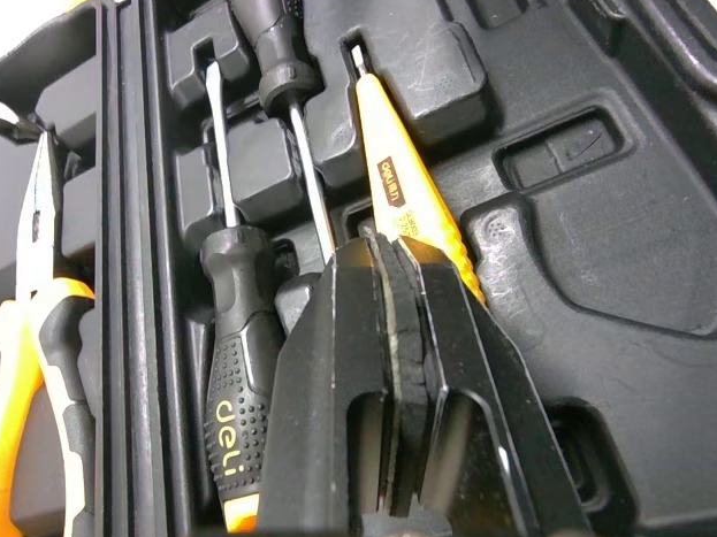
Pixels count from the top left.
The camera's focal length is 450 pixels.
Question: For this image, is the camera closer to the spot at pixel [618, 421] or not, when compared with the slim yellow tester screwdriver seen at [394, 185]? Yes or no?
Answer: yes

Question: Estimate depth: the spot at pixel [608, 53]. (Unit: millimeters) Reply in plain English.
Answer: The depth of the spot at pixel [608, 53] is 110 mm.

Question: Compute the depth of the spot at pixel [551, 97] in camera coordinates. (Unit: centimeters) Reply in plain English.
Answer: The spot at pixel [551, 97] is at a depth of 11.4 cm.

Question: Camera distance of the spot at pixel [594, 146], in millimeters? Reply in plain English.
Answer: The spot at pixel [594, 146] appears at a camera distance of 110 mm.

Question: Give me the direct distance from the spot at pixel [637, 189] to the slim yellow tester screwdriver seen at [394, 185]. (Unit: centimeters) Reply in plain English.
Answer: The actual distance between the spot at pixel [637, 189] and the slim yellow tester screwdriver seen at [394, 185] is close to 5.4 cm.

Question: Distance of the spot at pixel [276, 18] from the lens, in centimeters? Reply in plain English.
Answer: Along the camera's viewing axis, the spot at pixel [276, 18] is 14.2 cm out.

